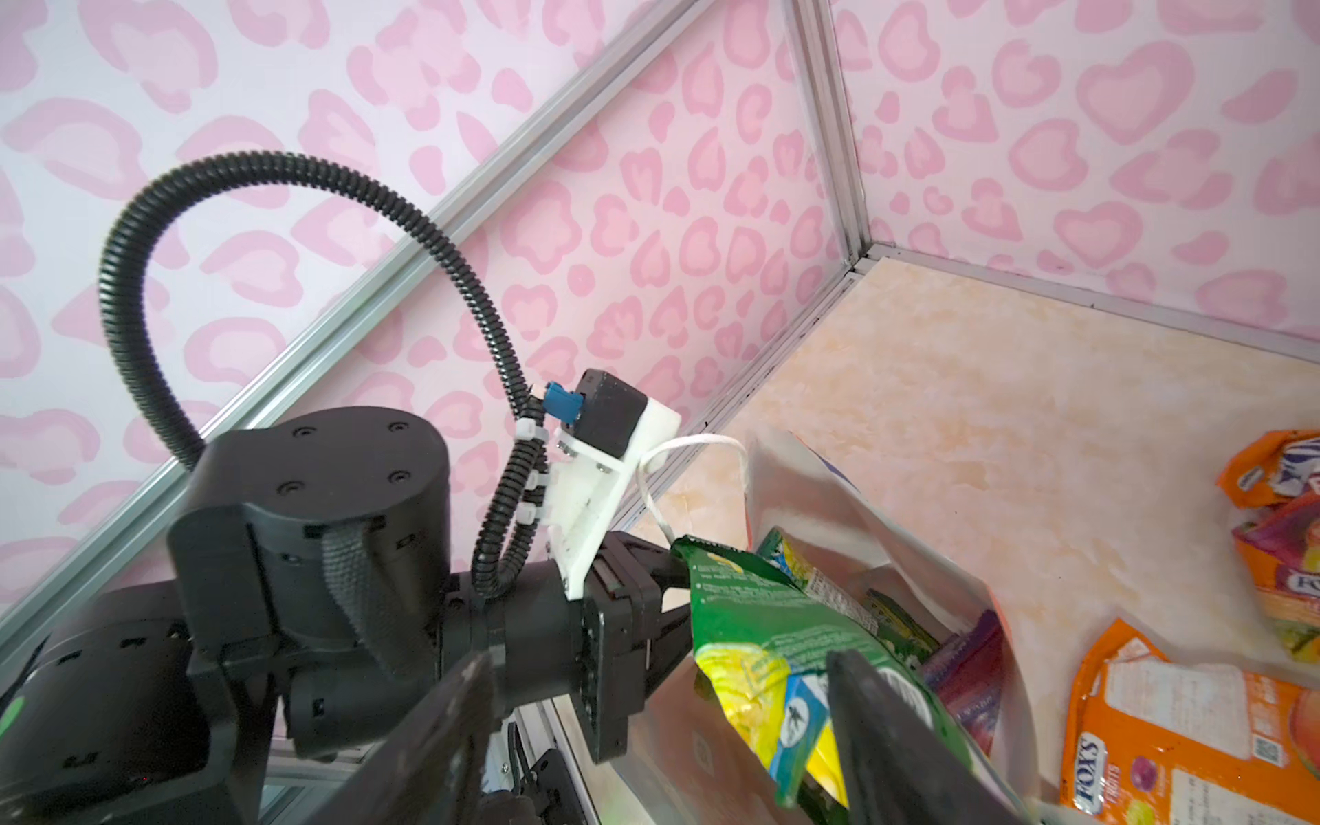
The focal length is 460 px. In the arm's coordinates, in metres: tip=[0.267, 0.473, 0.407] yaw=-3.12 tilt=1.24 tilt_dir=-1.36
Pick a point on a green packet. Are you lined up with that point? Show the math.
Green packet: pixel (740, 591)
Where the gripper would land, going straight down: (763, 734)
Gap right in the image ≈ -0.008 m
Gap up in the image ≈ 0.049 m
Image right, in the arm's axes = (cos(yaw), sin(yaw)) = (cos(-3.12), sin(-3.12)) = (-1.000, -0.022)
Image up, in the arm's axes = (-sin(yaw), cos(yaw)) = (0.022, -1.000)
Move = gap right × image right + gap up × image up = -0.008 × (-1.000, -0.022) + 0.049 × (0.022, -1.000) = (0.009, -0.049) m
Goal = tip + move = (0.267, 0.473) + (0.009, -0.049) = (0.276, 0.424) m
Length of the move = √(0.009² + (-0.049)²) = 0.050 m
Lined up (within 0.02 m)? 0.050 ≥ 0.02, so no
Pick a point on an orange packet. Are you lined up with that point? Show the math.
Orange packet: pixel (1189, 746)
Where the gripper would land, going straight down: (763, 734)
Gap right in the image ≈ 0.178 m
Gap up in the image ≈ 0.018 m (as if seen from straight overhead; perspective puts the point's pixel below the landing spot)
Image right, in the arm's axes = (cos(yaw), sin(yaw)) = (cos(-3.12), sin(-3.12)) = (-1.000, -0.022)
Image up, in the arm's axes = (-sin(yaw), cos(yaw)) = (0.022, -1.000)
Move = gap right × image right + gap up × image up = 0.178 × (-1.000, -0.022) + 0.018 × (0.022, -1.000) = (-0.178, -0.022) m
Goal = tip + move = (0.267, 0.473) + (-0.178, -0.022) = (0.089, 0.451) m
Length of the move = √((-0.178)² + (-0.022)²) = 0.179 m
Lined up (within 0.02 m)? 0.179 ≥ 0.02, so no
